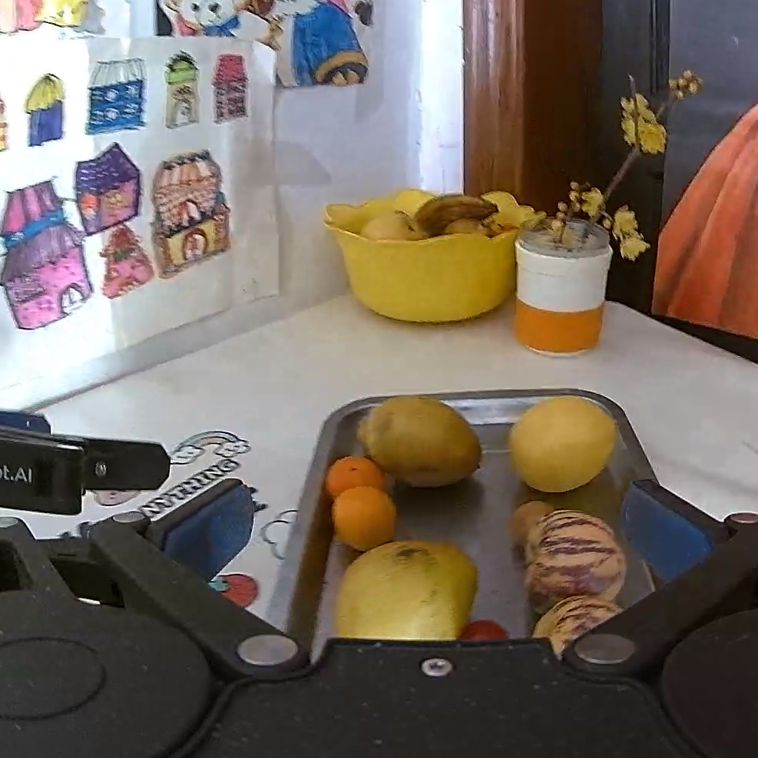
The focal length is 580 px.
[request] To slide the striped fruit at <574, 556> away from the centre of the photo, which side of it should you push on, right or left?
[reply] Left.
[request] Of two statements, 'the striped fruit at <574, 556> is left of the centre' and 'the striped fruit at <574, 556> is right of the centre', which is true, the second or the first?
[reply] The second.
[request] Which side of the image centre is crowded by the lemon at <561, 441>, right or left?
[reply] Right.
